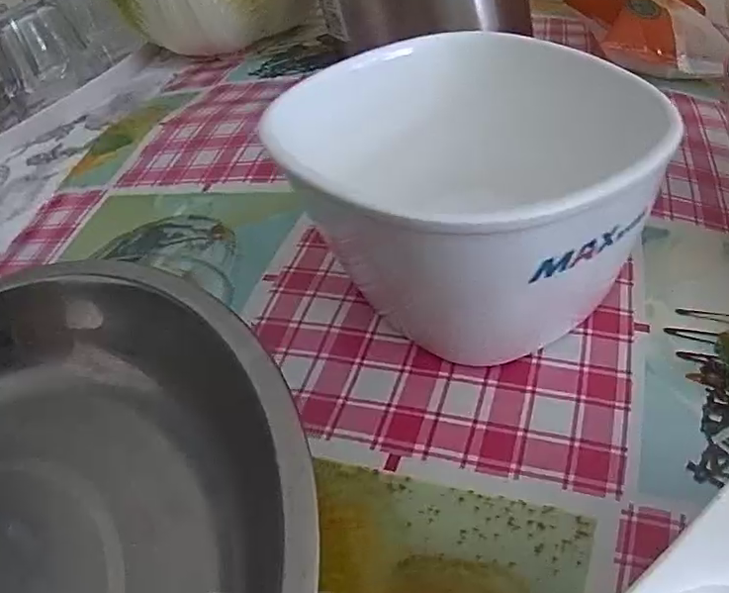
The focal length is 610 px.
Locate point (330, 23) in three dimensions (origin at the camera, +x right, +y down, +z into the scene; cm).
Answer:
(-1.4, -17.1, 35.1)

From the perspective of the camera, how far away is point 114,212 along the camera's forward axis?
11.14 inches

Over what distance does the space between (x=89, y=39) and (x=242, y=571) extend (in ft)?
1.487

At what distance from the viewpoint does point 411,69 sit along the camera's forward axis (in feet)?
0.679

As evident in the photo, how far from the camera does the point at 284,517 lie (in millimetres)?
108

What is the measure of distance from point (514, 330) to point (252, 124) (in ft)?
0.693

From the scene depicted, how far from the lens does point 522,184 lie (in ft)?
0.733

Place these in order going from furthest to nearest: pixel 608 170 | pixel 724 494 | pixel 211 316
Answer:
pixel 608 170 > pixel 211 316 > pixel 724 494

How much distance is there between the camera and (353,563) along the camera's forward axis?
13.7 centimetres

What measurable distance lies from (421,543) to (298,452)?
0.146 ft

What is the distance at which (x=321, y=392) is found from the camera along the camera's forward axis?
0.586 ft

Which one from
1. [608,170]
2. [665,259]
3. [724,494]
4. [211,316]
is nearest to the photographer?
[724,494]

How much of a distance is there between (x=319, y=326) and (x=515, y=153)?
0.319ft

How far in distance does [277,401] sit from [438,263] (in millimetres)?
48

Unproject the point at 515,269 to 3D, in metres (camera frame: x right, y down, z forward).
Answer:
(0.035, -0.007, 0.137)

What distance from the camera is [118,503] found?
0.154 m

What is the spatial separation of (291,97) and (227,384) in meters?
0.095

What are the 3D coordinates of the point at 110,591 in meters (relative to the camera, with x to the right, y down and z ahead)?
(-0.066, 0.076, 0.135)

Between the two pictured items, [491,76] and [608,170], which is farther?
[491,76]

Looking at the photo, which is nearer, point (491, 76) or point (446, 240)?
point (446, 240)

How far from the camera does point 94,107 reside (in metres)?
0.421

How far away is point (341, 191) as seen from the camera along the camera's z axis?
0.453 feet

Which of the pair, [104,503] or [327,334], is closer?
[104,503]
